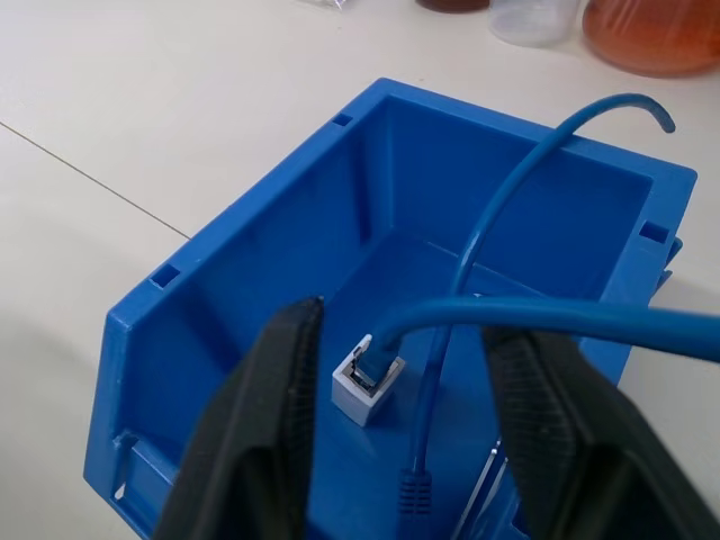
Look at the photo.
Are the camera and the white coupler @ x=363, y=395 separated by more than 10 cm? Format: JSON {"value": true}
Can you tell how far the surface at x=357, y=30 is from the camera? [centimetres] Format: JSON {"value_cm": 40.6}
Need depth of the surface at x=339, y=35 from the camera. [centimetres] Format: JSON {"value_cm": 40.4}
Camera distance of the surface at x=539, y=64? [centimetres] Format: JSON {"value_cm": 35.6}
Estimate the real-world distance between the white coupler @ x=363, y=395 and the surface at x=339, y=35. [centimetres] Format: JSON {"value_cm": 35.3}
